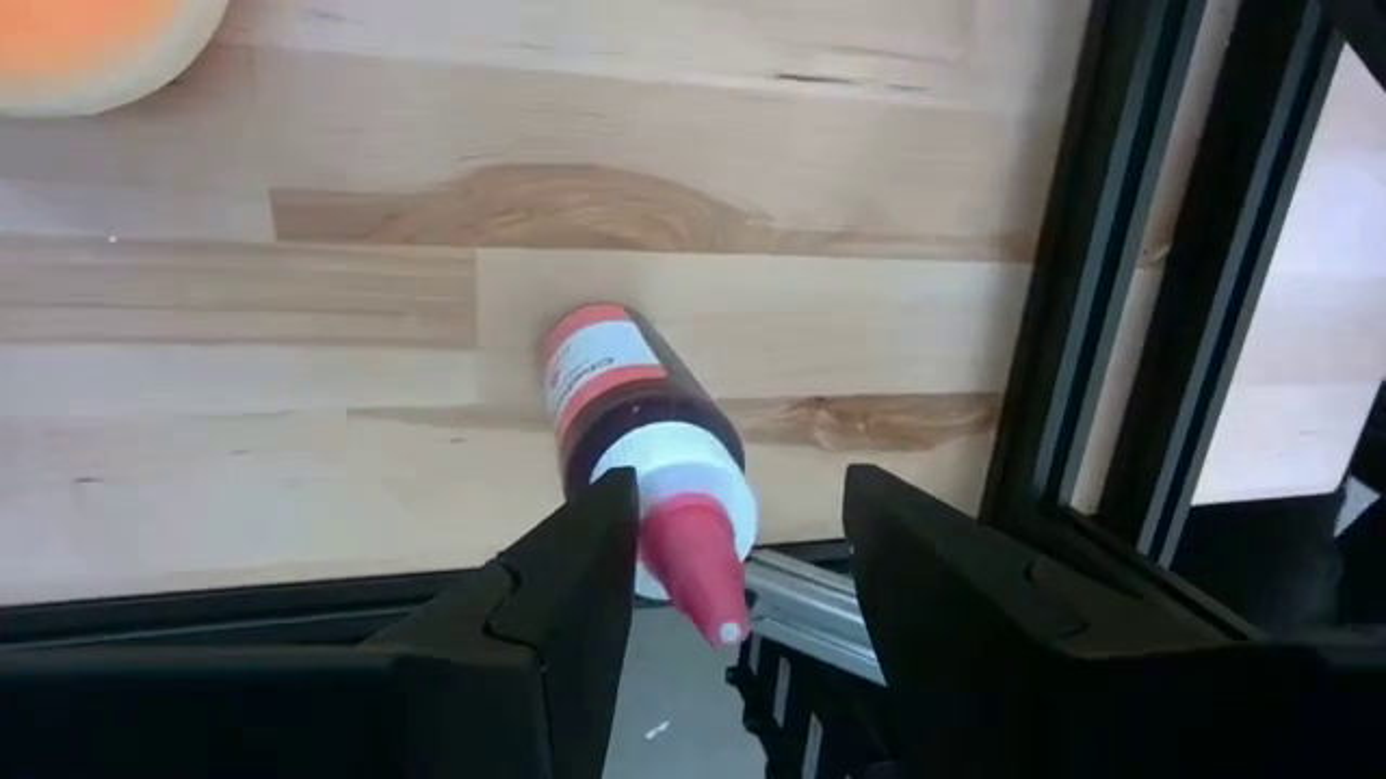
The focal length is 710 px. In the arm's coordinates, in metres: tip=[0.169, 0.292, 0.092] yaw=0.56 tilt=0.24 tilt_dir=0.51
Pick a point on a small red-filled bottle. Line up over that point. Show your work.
Small red-filled bottle: pixel (637, 418)
Where the gripper would land: (736, 473)
Offset right in the picture ≈ -0.013 m
Offset up in the picture ≈ 0.005 m
Picture right, in the arm's axes = (cos(yaw), sin(yaw)) = (cos(0.56), sin(0.56)) = (0.847, 0.531)
Picture up, in the arm's axes = (-sin(yaw), cos(yaw)) = (-0.531, 0.847)
Move = offset right × picture right + offset up × picture up = -0.013 × (0.847, 0.531) + 0.005 × (-0.531, 0.847) = (-0.014, -0.003) m
New position = tip + move = (0.169, 0.292) + (-0.014, -0.003) = (0.155, 0.289) m
Distance to move = √((-0.014)² + (-0.003)²) = 0.014 m
Lined up to begin with (within 0.02 m)? 0.014 < 0.02, so yes
